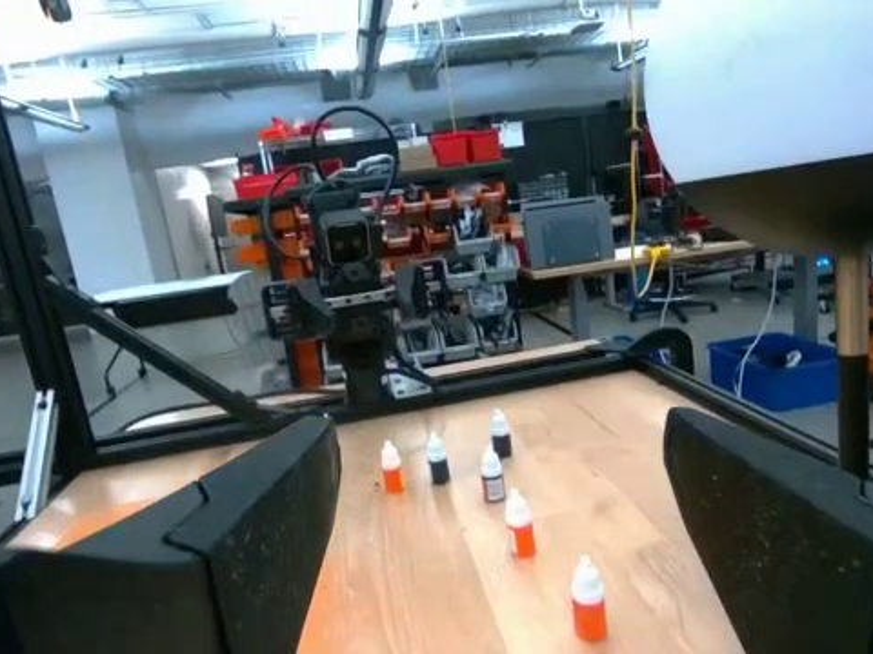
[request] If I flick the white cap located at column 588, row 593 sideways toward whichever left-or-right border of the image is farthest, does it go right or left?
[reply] left
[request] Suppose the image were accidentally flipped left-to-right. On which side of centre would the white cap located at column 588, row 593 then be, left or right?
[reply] left
